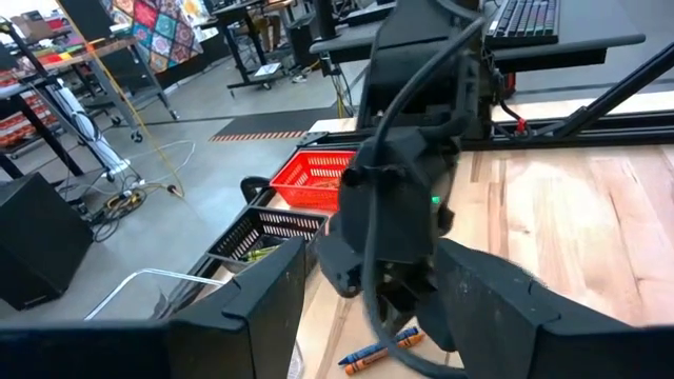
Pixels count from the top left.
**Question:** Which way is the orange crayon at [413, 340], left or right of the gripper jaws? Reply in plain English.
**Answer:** The orange crayon at [413, 340] lies to the gripper's right.

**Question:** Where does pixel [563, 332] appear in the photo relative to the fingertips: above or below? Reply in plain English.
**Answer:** In the photo, pixel [563, 332] is below the fingertips.

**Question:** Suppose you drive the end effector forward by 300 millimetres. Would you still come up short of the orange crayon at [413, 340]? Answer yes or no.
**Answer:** No.

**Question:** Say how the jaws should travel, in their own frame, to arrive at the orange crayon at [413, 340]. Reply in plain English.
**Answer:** The TCP reaches the orange crayon at [413, 340] after a tool-frame translation of 67 millimetres right, 216 millimetres down and 190 millimetres forward.

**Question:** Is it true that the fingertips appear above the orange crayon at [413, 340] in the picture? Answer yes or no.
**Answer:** Yes.

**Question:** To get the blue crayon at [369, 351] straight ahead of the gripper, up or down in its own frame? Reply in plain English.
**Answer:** To aim directly at the blue crayon at [369, 351], the end effector must shift, in its own frame, down.

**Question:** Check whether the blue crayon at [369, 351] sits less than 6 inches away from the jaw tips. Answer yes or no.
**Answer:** No.

